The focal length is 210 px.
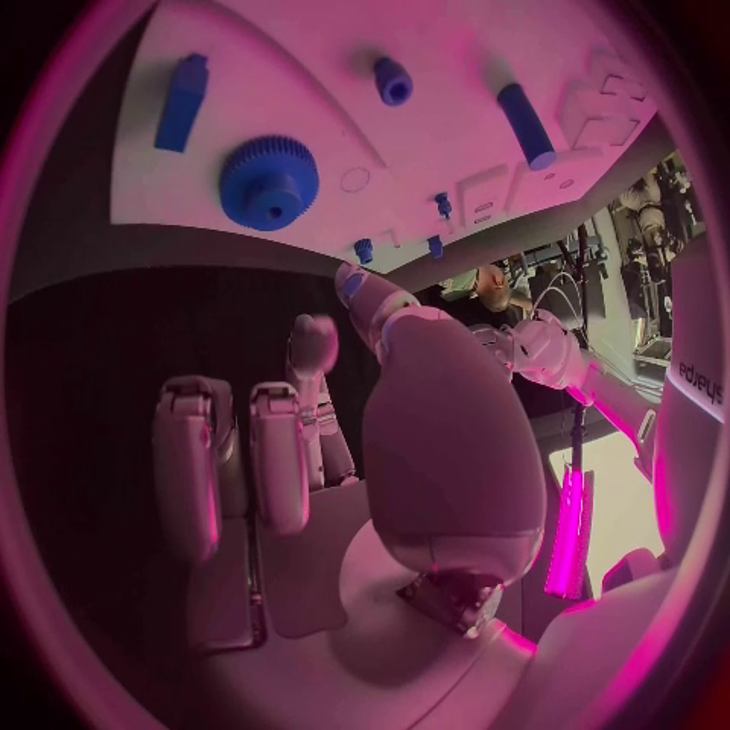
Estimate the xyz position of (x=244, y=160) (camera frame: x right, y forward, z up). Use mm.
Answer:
(-58, 73, 82)

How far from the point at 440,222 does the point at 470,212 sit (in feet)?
0.140

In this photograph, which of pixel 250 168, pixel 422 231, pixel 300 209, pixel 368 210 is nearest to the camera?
pixel 250 168

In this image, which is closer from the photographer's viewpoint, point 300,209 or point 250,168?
point 250,168

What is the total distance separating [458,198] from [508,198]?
2.94 inches

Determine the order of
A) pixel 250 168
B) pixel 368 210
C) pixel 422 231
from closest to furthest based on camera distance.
pixel 250 168 < pixel 368 210 < pixel 422 231

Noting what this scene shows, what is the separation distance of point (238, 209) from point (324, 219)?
87mm

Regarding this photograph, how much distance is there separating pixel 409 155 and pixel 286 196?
8.8 cm

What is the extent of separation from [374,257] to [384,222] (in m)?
0.092

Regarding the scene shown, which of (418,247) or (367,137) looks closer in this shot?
(367,137)

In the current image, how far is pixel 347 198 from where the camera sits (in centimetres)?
14.8

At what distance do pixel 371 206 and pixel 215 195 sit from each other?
0.130m

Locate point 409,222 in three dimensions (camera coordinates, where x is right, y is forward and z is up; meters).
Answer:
(0.059, 0.217, 0.135)

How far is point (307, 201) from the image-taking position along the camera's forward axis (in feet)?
0.371

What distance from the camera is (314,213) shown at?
153mm

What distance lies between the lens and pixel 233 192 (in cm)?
8.4

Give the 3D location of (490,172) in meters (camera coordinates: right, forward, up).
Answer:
(0.122, 0.137, 0.144)

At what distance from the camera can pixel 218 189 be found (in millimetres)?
89

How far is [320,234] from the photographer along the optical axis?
0.188 metres

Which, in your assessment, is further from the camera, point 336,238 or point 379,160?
point 336,238

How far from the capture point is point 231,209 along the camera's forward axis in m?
0.094

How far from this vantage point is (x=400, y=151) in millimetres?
107

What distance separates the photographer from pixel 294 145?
0.082m
